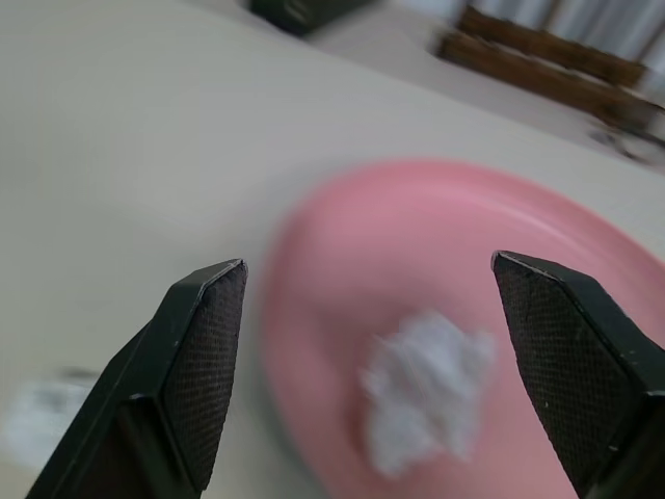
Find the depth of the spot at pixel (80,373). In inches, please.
~5.4 inches
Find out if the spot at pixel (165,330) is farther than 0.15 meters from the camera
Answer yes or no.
No
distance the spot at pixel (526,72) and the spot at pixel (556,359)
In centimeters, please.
~39.0 centimeters
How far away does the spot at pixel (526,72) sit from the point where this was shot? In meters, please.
~0.384 meters
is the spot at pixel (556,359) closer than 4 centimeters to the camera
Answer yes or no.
No
